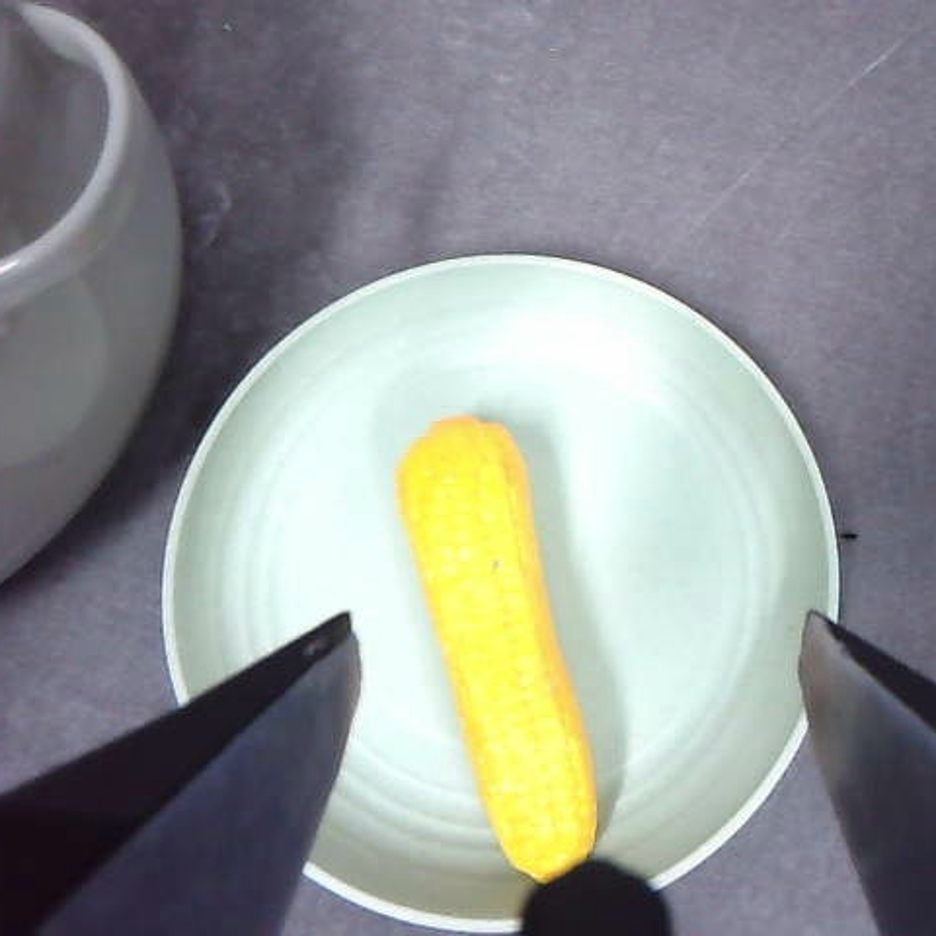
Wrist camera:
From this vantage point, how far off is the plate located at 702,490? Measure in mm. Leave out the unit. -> 289
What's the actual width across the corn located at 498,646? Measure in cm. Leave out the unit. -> 3.3
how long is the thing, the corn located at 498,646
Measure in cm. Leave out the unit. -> 13.2
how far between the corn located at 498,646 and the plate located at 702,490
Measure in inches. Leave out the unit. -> 3.5
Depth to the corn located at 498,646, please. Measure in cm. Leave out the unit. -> 24.6
